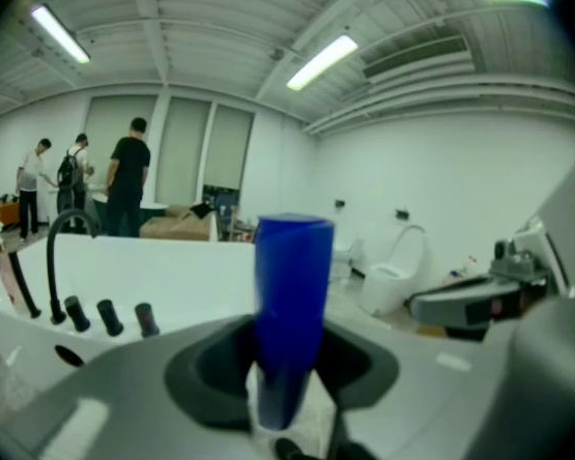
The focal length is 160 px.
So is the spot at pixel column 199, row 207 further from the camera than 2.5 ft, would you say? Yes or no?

Yes.

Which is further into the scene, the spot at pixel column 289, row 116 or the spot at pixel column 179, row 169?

The spot at pixel column 289, row 116 is deeper.

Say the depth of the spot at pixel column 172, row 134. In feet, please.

I'd say 7 ft.

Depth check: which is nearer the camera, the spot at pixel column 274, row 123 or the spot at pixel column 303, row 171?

The spot at pixel column 274, row 123, it seems.

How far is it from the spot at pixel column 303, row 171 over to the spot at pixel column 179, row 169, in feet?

I get 8 ft.

